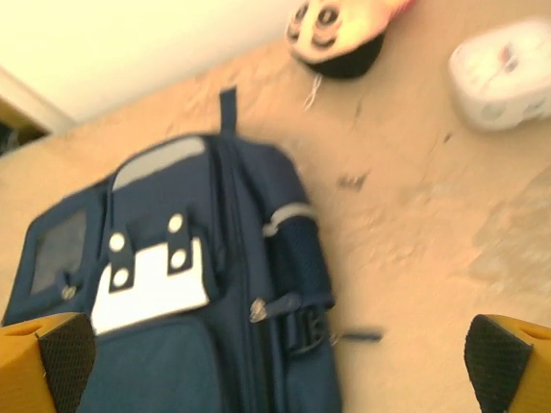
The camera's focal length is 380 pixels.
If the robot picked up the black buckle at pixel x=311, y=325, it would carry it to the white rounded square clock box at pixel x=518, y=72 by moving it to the right in the frame.
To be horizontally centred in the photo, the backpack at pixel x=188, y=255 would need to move right.
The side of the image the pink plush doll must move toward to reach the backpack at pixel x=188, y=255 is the left.
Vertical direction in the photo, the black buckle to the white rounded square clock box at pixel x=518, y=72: up.
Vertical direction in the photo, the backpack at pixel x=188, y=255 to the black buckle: down.
